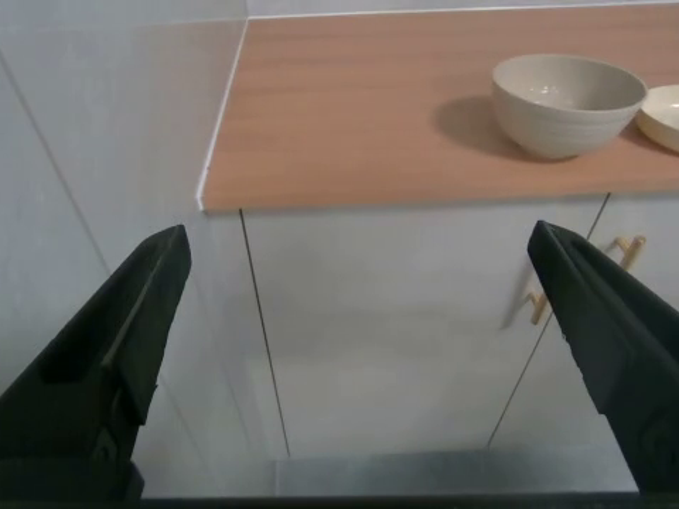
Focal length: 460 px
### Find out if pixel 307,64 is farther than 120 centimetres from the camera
nope

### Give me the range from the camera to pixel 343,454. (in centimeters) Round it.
98 centimetres

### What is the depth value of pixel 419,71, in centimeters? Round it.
61 centimetres

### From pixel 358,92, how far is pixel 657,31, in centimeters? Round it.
59 centimetres

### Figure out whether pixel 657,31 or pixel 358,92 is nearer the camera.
pixel 358,92

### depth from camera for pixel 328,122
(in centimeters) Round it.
51 centimetres

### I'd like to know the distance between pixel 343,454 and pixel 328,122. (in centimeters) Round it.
74 centimetres

